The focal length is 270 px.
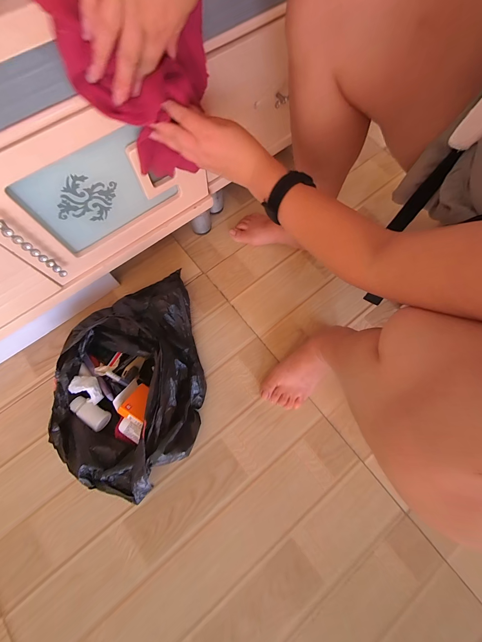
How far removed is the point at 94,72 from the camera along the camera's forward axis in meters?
0.27

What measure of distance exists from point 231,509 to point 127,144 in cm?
59.3

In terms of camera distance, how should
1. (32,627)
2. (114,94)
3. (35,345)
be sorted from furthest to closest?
(35,345)
(32,627)
(114,94)

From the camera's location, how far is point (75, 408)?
47.6cm

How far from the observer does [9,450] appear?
483mm

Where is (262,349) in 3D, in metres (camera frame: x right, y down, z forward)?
(0.045, 0.059, 0.560)

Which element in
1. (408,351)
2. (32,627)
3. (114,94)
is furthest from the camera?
(32,627)

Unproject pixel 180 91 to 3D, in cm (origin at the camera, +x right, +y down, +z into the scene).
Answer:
(-7.1, -26.9, 31.5)

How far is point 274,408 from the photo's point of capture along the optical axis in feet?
1.73

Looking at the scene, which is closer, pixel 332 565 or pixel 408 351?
pixel 408 351

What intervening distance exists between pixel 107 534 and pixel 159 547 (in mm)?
88

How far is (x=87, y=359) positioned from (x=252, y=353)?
0.32 meters

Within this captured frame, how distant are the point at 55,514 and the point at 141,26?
66.5cm

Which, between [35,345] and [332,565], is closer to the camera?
[332,565]

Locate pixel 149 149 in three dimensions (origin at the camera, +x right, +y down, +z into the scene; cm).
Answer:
(-12.5, -23.5, 36.7)

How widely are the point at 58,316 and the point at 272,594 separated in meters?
0.63

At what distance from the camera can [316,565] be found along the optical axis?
1.475 feet

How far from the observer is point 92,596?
40.3cm

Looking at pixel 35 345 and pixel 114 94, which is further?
pixel 35 345

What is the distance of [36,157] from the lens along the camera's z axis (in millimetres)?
301

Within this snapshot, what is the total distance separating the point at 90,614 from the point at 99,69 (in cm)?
70.0

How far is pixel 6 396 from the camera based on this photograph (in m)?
0.52

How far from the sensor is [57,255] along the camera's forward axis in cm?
42.3
